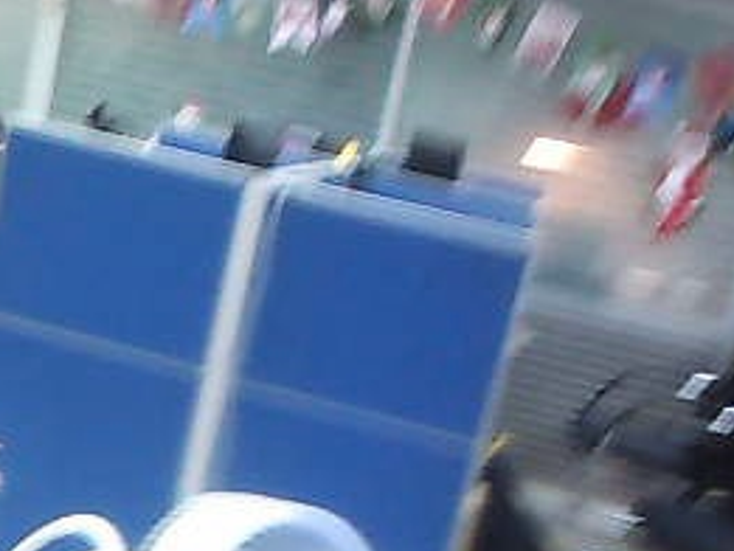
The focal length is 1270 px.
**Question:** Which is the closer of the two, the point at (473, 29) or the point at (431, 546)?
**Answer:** point at (431, 546)

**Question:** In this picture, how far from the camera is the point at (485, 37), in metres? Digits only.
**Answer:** 4.82

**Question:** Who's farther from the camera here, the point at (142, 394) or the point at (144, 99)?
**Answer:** point at (144, 99)

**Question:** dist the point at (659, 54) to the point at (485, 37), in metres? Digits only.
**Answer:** 0.62

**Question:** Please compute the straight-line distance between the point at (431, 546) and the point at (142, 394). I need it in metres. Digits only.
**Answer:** 0.72

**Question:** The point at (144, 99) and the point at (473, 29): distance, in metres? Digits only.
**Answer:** 1.24

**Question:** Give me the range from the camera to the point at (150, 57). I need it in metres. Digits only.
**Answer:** 4.80

